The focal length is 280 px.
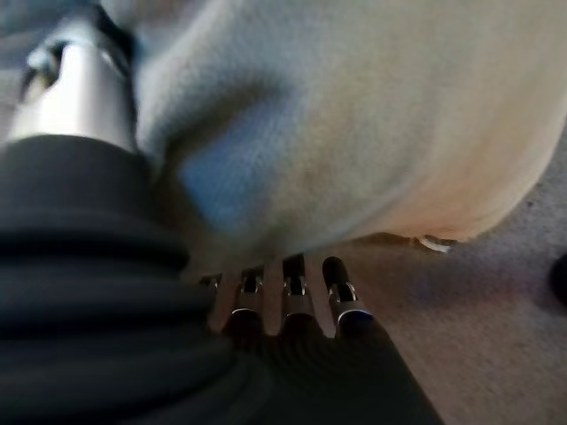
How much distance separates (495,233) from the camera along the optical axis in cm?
26.2

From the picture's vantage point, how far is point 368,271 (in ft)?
1.03

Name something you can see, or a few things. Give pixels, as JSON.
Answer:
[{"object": "cushion", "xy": [372, 116]}]

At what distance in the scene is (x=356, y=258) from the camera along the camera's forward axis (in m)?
0.32

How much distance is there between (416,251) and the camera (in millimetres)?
293
